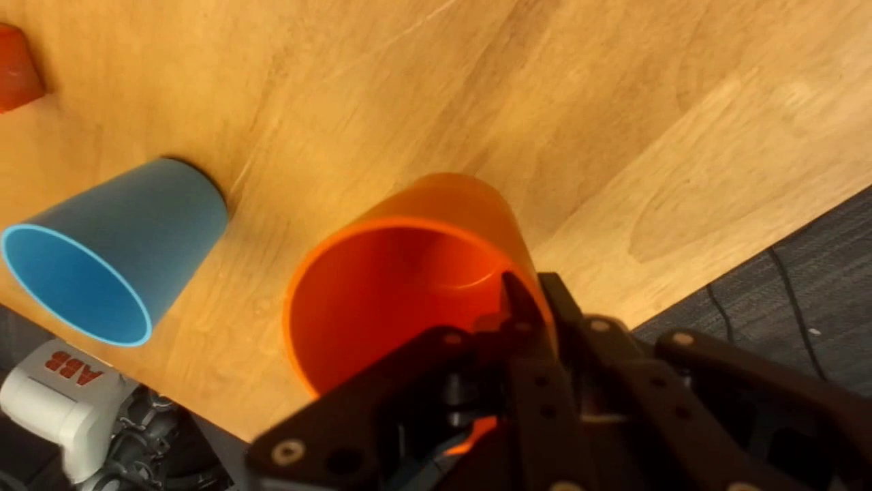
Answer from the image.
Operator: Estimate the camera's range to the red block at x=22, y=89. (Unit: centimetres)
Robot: 26.5 centimetres
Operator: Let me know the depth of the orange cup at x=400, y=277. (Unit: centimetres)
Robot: 22.3 centimetres
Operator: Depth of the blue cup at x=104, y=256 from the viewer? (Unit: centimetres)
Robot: 21.6 centimetres
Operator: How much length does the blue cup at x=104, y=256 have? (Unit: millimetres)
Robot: 98 millimetres
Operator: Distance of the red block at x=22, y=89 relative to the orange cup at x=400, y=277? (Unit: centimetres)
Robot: 23.0 centimetres
